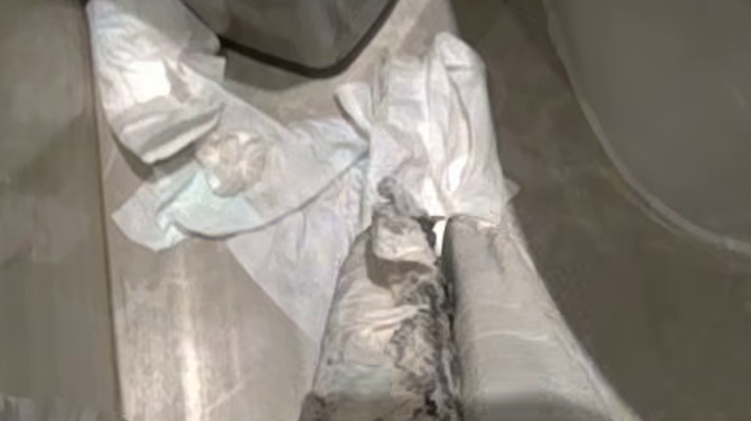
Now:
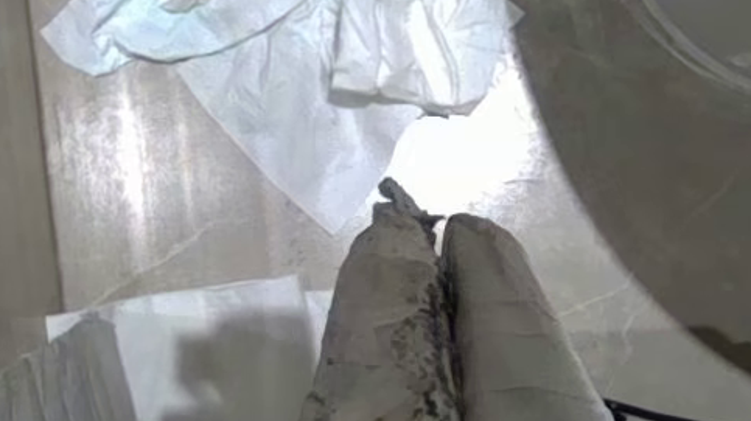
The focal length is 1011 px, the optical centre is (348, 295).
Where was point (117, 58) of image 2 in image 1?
[176, 235]
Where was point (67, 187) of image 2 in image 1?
[130, 345]
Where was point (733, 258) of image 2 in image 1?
[721, 390]
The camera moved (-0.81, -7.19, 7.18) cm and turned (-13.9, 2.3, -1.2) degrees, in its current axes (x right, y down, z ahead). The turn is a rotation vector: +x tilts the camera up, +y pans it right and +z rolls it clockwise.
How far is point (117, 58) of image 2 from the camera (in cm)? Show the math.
Same point in image 1: (176, 235)
Lens distortion: small
Without the rotation = (176, 235) rotated by (13.9, -2.3, 1.2) degrees = (129, -26)
Shift in y = -26 - 58 = -84 px
Pixels from centre = -26 - 295 = -321 px
Depth = (focal length · move down - pixels from centre · move ahead) / shift = (1011 · (-7.19) - (-321) · 7.18) / (-84) = (-7269.09 - (-2304.78)) / (-84) = -4964.31 / (-84) = 59.1 cm
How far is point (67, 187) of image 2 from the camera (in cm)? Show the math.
Same point in image 1: (130, 345)
Lens distortion: small
Without the rotation = (130, 345) rotated by (13.9, -2.3, 1.2) degrees = (84, 91)
Shift in y = 91 - 187 = -96 px
Pixels from centre = 91 - 295 = -204 px
Depth = (focal length · move down - pixels from centre · move ahead) / shift = (1011 · (-7.19) - (-204) · 7.18) / (-96) = (-7269.09 - (-1464.72)) / (-96) = -5804.37 / (-96) = 60.5 cm
